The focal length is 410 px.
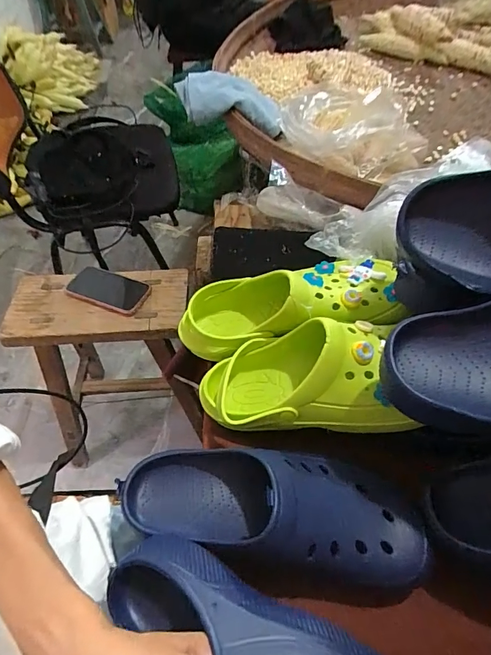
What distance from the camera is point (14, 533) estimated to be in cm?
30.4

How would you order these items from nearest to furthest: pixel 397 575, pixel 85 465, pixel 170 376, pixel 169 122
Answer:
1. pixel 397 575
2. pixel 170 376
3. pixel 85 465
4. pixel 169 122

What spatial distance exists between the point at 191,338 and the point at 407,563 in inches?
12.93

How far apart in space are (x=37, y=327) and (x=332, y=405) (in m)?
0.61

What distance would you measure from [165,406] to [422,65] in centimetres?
114.6

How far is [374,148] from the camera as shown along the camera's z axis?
67.7 centimetres

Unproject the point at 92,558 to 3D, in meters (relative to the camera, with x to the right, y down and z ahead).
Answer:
(-0.156, 0.236, 0.415)

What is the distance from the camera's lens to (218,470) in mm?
437

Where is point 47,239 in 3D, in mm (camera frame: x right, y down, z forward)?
(-867, -387, 1774)

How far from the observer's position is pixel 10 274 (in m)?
1.71

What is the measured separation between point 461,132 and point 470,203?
577 mm

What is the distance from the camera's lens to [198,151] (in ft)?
5.53

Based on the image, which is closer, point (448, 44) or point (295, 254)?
point (295, 254)

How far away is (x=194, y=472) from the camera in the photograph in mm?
432

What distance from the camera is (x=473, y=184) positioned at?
0.38 m

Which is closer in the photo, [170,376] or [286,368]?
[286,368]

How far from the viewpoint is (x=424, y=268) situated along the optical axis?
0.39 meters

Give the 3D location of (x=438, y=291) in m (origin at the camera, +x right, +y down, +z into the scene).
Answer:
(0.186, -0.034, 0.390)

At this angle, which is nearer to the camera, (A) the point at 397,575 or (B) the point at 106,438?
(A) the point at 397,575

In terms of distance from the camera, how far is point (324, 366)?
41.2 cm

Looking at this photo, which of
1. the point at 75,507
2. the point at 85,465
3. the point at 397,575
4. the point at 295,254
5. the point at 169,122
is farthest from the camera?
the point at 169,122

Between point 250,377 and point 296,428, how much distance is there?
89mm

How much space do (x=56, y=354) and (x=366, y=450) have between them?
2.377 ft
